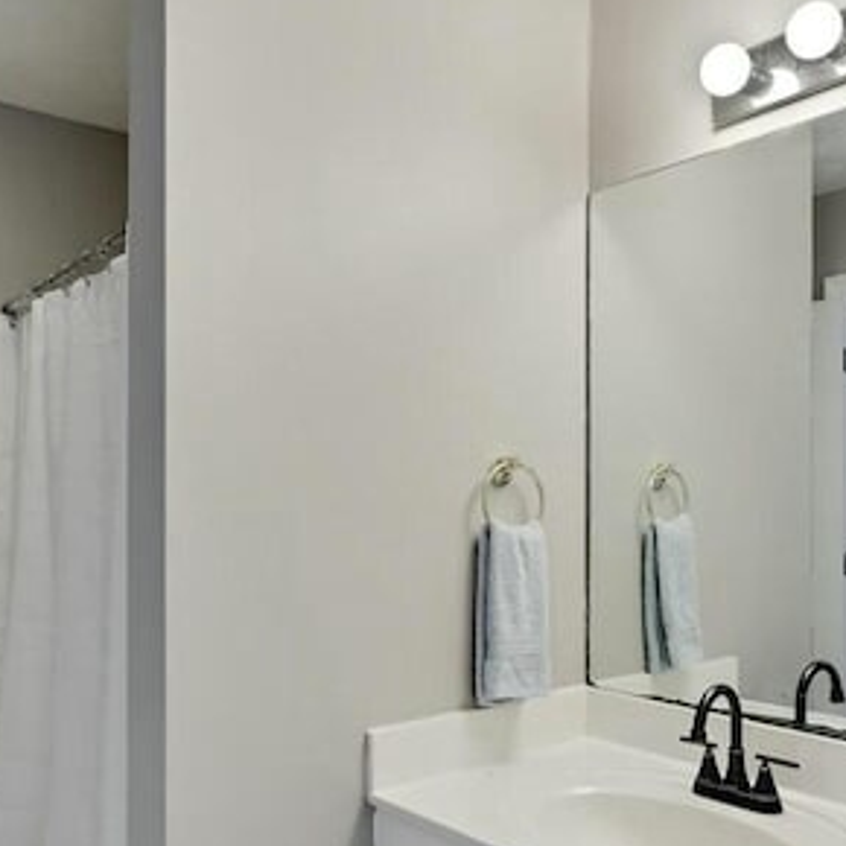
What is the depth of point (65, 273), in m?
2.14
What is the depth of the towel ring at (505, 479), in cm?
167.1
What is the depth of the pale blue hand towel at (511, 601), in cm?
162.4
